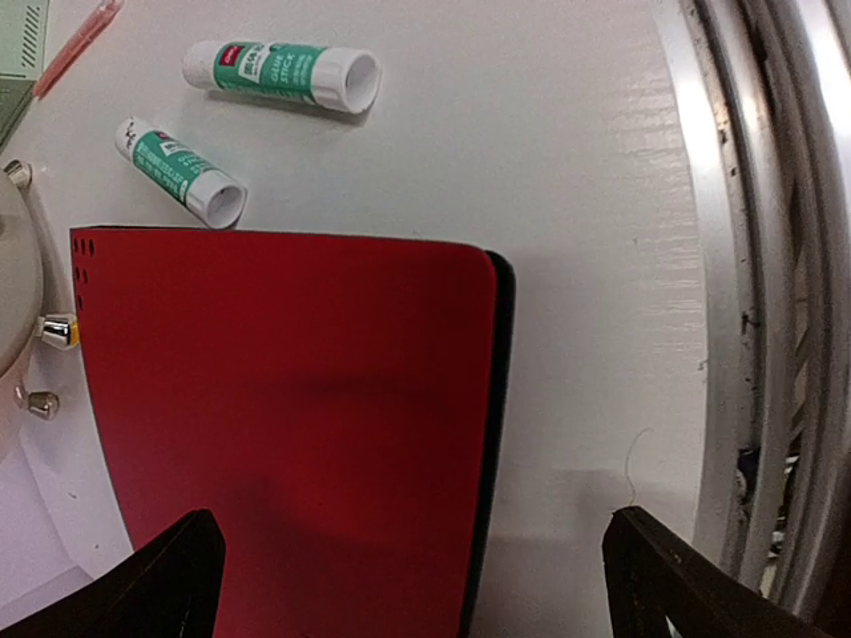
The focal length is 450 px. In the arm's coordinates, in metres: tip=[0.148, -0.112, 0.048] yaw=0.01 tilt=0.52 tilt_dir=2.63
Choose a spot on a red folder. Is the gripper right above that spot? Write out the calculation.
Red folder: pixel (302, 386)
Where the gripper would land: (429, 522)
Error right in the image ≈ -0.037 m
Error up in the image ≈ 0.029 m
Image right, in the arm's axes = (cos(yaw), sin(yaw)) = (cos(0.01), sin(0.01)) = (1.000, 0.010)
Image up, in the arm's axes = (-sin(yaw), cos(yaw)) = (-0.010, 1.000)
Move = error right * image right + error up * image up = -0.037 * (1.000, 0.010) + 0.029 * (-0.010, 1.000) = (-0.037, 0.029) m
Goal = tip + move = (0.148, -0.112) + (-0.037, 0.029) = (0.111, -0.083) m
Length of the move = sqrt((-0.037)^2 + 0.029^2) = 0.047 m
Lined up (within 0.02 m)? 0.047 >= 0.02, so no
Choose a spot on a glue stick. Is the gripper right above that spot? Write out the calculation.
Glue stick: pixel (335, 79)
Where the gripper would land: (429, 522)
Error right in the image ≈ -0.041 m
Error up in the image ≈ 0.112 m
Image right, in the arm's axes = (cos(yaw), sin(yaw)) = (cos(0.01), sin(0.01)) = (1.000, 0.010)
Image up, in the arm's axes = (-sin(yaw), cos(yaw)) = (-0.010, 1.000)
Move = error right * image right + error up * image up = -0.041 * (1.000, 0.010) + 0.112 * (-0.010, 1.000) = (-0.042, 0.112) m
Goal = tip + move = (0.148, -0.112) + (-0.042, 0.112) = (0.106, 0.000) m
Length of the move = sqrt((-0.042)^2 + 0.112^2) = 0.120 m
Lined up (within 0.02 m)? 0.120 >= 0.02, so no
